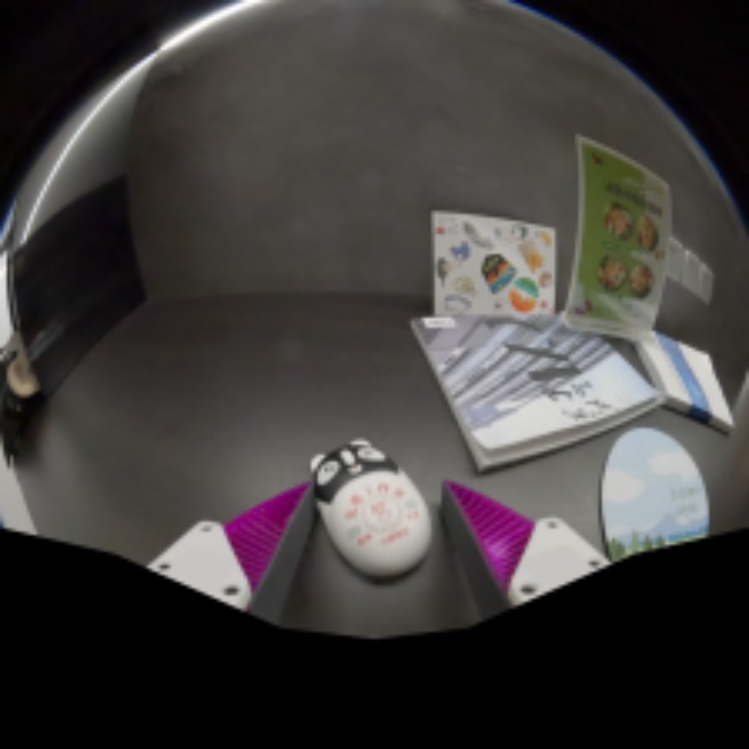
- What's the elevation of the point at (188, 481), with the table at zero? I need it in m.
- 0.000 m
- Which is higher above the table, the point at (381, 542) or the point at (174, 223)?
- The point at (174, 223)
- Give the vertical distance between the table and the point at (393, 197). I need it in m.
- 0.166 m
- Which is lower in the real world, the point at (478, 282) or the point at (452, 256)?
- The point at (478, 282)
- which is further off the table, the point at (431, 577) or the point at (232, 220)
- The point at (232, 220)
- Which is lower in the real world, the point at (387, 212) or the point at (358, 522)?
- The point at (358, 522)
